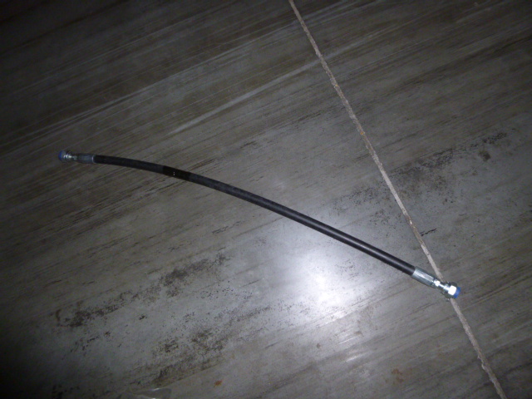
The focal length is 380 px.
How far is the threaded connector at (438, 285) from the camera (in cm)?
54.9
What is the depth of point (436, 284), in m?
0.539
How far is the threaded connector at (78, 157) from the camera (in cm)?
68.2
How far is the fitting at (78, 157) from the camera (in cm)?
68.2
